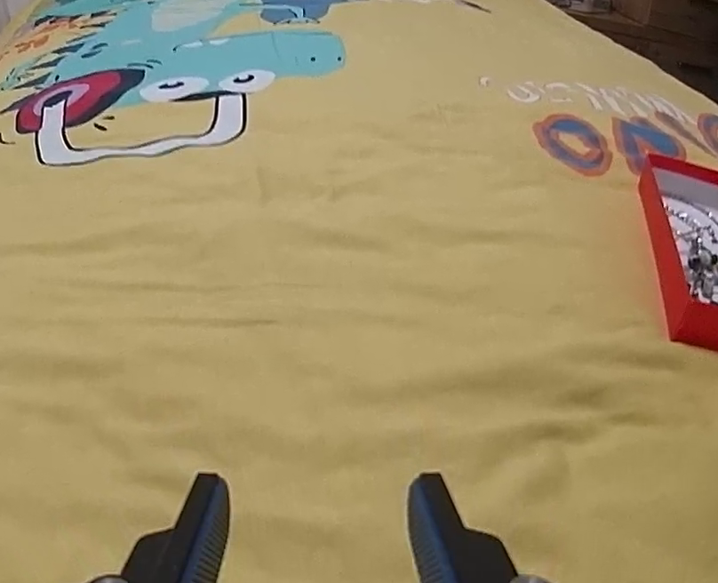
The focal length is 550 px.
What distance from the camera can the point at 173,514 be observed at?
9.22 inches

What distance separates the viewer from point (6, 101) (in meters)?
0.67

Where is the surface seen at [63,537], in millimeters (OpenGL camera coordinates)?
(-144, -118, -219)

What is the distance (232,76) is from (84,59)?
1.155ft

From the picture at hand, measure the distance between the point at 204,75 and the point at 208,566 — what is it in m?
0.66

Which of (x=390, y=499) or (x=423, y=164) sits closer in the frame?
(x=390, y=499)

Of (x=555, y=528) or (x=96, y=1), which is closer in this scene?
(x=555, y=528)

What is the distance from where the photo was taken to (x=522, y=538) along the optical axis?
0.22 metres

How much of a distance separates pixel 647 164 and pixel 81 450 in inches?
19.03

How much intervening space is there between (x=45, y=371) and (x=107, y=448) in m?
0.08

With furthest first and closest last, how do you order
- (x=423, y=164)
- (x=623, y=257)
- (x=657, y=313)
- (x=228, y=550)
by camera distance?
(x=423, y=164)
(x=623, y=257)
(x=657, y=313)
(x=228, y=550)

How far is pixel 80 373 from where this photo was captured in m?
0.29

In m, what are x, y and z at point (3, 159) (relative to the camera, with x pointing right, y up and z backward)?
(-0.403, 0.163, -0.519)

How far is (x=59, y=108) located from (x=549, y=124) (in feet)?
1.94

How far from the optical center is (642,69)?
30.74 inches

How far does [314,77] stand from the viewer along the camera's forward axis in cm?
61.6

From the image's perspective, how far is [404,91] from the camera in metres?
0.58

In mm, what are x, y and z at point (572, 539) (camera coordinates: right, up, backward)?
(100, -110, -217)

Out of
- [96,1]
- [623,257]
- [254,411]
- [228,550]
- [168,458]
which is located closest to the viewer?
[228,550]

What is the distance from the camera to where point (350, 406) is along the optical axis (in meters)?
0.28

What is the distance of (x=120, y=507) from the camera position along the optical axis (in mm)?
235

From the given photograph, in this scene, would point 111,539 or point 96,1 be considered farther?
point 96,1

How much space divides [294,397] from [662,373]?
0.22 m
